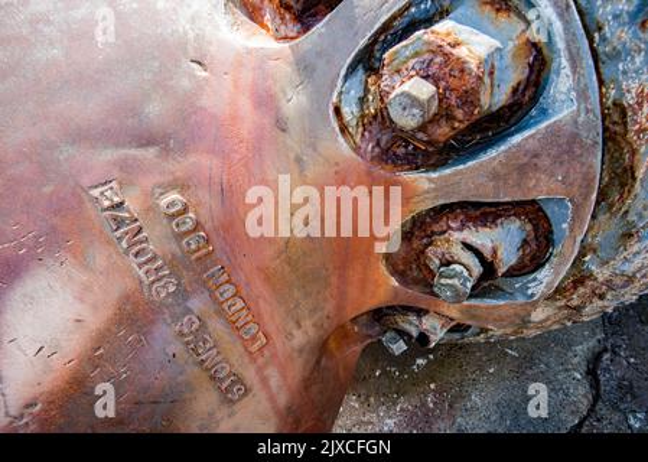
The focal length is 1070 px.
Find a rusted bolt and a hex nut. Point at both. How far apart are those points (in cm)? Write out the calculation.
Rusted bolt: pixel (455, 72), depth ≈ 98.0 cm
Hex nut: pixel (413, 104), depth ≈ 98.0 cm
Offset in the image plane ≈ 4.8 cm
Depth offset = 98.0 - 98.0 = 0.0 cm
Distance = sqrt(offset in the image plane^2 + depth offset^2) = sqrt(4.8^2 + 0.0^2) = 4.8 cm
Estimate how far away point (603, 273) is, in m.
1.134
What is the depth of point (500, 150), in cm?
101.8
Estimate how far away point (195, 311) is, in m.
1.060
